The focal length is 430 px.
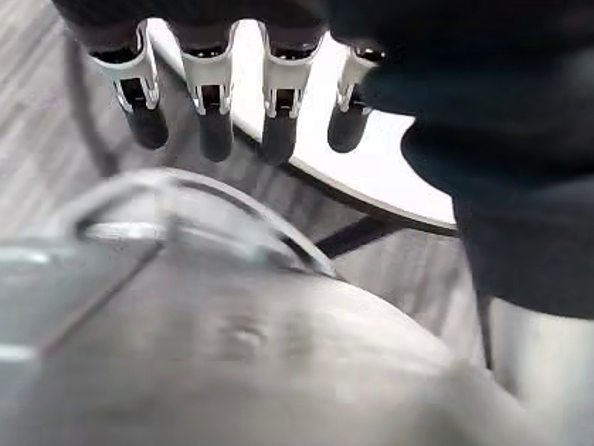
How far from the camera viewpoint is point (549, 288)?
0.270ft

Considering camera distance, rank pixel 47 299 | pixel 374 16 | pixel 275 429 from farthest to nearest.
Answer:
1. pixel 47 299
2. pixel 275 429
3. pixel 374 16

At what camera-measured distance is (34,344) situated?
106 millimetres

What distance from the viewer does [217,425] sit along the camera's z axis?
3.51 inches

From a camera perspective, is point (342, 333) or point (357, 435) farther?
point (342, 333)

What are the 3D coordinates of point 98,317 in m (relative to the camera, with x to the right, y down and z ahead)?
(-0.060, 0.029, 0.122)

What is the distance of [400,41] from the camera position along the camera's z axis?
0.203ft

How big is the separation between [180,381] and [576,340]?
8.6cm

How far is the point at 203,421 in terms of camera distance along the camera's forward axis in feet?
0.295

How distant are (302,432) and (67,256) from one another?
102 mm

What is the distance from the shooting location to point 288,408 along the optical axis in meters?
0.097

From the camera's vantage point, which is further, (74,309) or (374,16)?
(74,309)

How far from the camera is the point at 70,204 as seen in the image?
5.74 inches

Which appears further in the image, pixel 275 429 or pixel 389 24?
pixel 275 429

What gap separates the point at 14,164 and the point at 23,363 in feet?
0.251

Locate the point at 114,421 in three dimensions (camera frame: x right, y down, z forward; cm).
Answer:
(-3.8, 4.1, 8.2)

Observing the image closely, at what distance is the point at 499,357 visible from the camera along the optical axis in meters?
0.104

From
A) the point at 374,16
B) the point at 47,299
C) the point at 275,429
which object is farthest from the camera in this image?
the point at 47,299

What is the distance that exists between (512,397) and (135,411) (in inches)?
3.74

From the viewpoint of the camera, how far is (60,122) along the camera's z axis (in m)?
0.149

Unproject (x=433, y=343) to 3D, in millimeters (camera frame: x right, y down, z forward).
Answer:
(43, 39, 138)

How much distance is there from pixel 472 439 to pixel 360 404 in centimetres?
2.6

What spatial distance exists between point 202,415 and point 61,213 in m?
0.093
